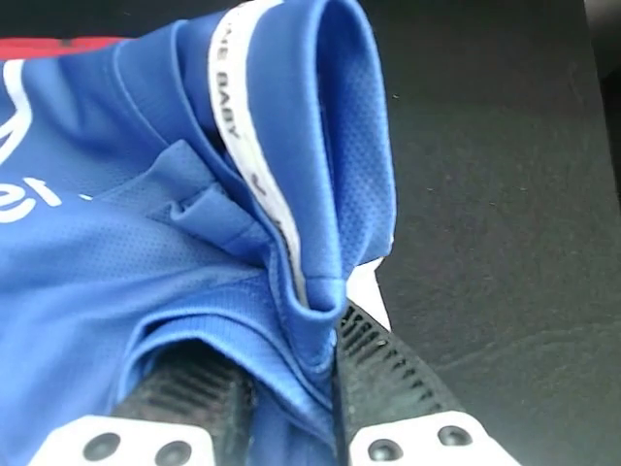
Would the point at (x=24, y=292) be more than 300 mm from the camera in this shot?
No
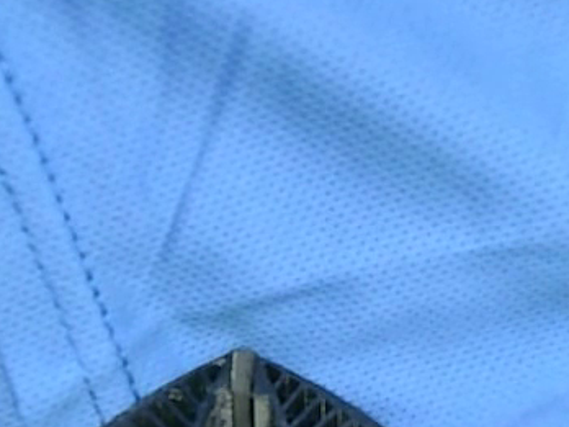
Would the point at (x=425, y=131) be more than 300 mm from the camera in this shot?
No
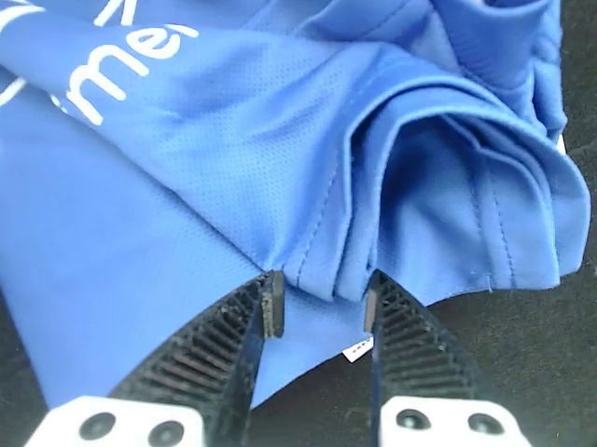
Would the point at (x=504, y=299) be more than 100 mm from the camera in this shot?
Yes
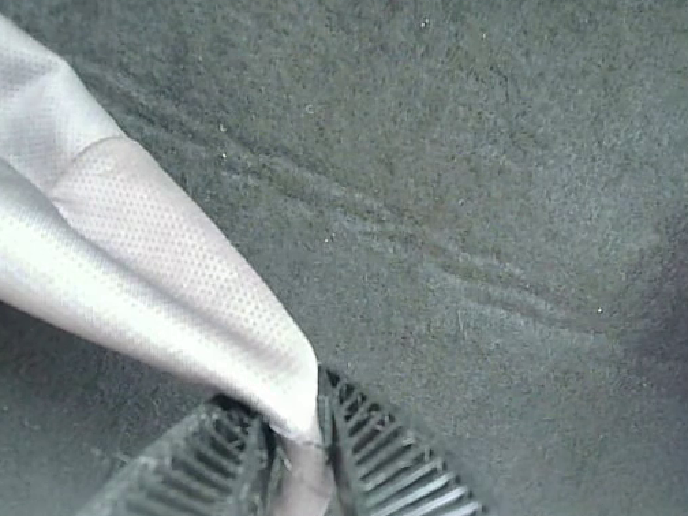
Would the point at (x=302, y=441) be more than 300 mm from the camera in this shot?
No
